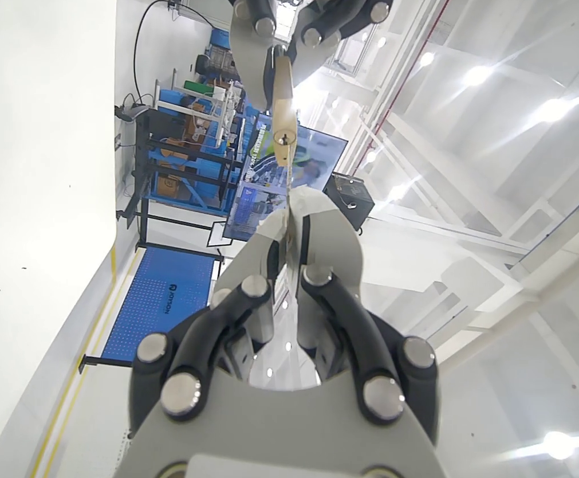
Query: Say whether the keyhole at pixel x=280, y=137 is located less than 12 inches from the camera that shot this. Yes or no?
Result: Yes
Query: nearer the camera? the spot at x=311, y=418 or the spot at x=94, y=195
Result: The spot at x=311, y=418
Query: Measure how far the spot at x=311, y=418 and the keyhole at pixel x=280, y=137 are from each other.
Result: 4.4 inches
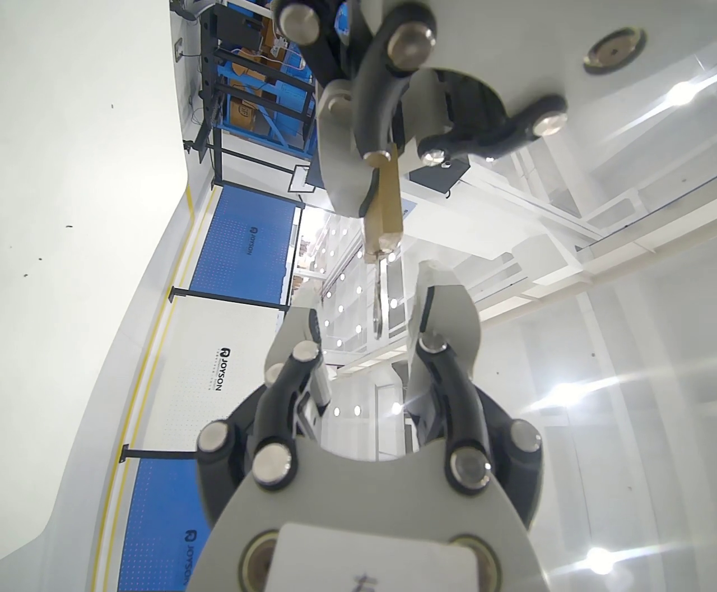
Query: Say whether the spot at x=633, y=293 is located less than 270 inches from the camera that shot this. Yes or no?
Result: Yes
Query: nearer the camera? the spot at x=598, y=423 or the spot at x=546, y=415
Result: The spot at x=598, y=423
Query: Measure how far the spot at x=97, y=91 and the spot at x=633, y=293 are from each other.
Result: 192.0 inches
